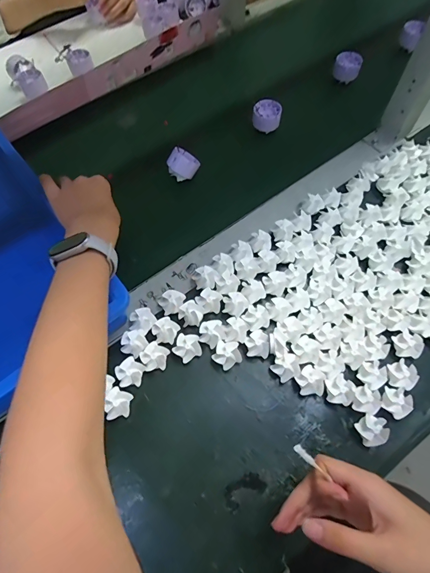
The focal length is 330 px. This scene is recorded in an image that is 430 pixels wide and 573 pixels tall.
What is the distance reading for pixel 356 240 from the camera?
1.514 ft

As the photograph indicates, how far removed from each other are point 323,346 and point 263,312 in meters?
0.08

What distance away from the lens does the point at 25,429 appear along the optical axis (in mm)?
207

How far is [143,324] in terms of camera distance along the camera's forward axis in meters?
0.41

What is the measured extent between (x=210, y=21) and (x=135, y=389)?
72.3 cm

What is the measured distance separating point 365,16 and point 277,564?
1.39m

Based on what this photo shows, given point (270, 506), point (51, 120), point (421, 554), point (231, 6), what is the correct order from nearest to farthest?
point (421, 554) → point (270, 506) → point (51, 120) → point (231, 6)

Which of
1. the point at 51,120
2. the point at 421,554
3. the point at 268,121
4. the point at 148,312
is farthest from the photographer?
the point at 51,120

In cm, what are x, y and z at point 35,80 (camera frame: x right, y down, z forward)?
(-33.3, -38.1, 61.5)

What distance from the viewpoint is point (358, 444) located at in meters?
0.37

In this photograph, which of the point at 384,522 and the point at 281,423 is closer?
the point at 384,522

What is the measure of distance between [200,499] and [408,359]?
28.9 centimetres

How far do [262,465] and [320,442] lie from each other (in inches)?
2.77

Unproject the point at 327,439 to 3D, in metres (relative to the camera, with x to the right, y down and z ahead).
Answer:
(0.127, 0.172, 0.373)

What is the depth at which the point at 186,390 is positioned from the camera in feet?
1.30

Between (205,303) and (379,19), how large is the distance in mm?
1157

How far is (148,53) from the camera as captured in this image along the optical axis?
2.044 ft

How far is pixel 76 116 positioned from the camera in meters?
0.64

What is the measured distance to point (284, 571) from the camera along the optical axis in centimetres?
32.7

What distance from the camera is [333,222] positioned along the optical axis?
47.3 centimetres

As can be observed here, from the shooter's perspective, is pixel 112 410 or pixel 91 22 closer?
pixel 112 410

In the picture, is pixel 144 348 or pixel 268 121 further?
pixel 268 121

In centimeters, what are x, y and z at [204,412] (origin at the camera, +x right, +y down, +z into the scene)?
(-1.2, 14.7, 38.7)
